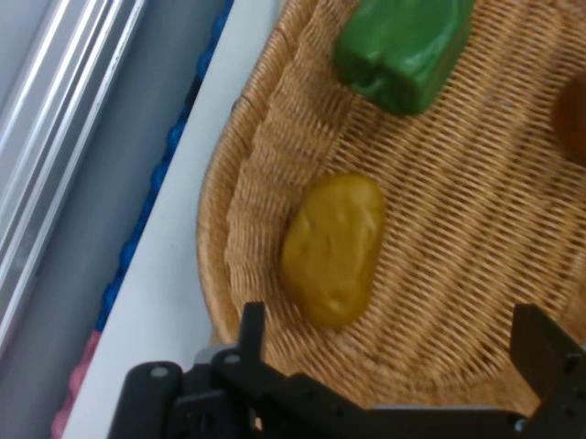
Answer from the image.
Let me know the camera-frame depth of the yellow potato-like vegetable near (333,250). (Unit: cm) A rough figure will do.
32 cm
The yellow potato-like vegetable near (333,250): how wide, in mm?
55 mm
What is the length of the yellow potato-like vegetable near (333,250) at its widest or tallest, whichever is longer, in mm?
93 mm
